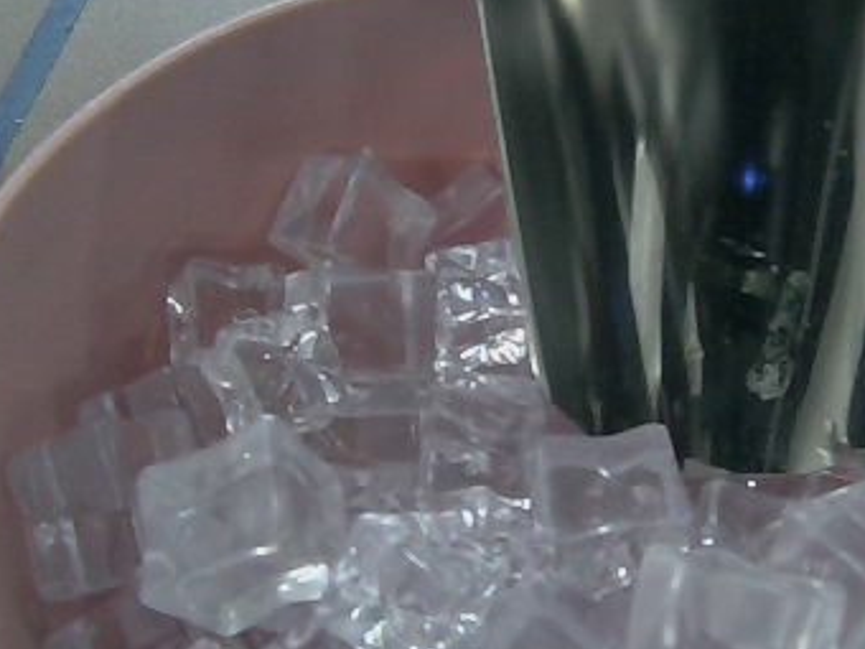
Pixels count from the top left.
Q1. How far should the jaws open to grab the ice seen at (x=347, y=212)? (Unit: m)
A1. Approximately 0.030 m.

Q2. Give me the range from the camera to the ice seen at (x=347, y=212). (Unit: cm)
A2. Approximately 22.7 cm.

